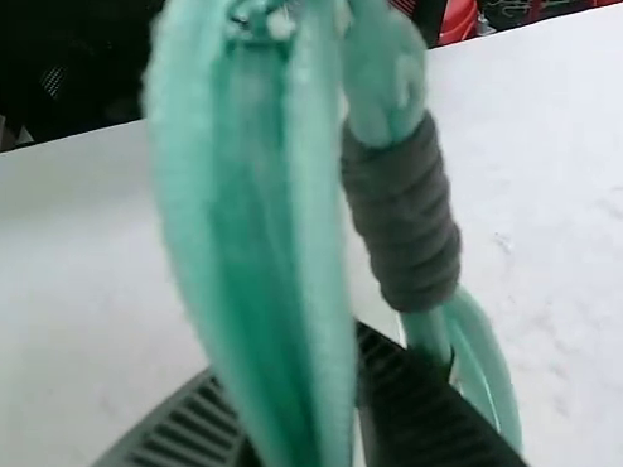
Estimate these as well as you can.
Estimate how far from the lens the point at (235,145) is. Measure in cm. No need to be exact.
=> Roughly 12cm.
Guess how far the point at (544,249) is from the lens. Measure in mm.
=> Around 320mm.
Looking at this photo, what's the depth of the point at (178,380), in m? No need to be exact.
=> About 0.28m.
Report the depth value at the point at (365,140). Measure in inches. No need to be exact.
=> It's about 5in away.
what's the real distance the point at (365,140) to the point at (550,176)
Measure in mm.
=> I get 277mm.
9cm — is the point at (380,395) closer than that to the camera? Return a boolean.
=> False
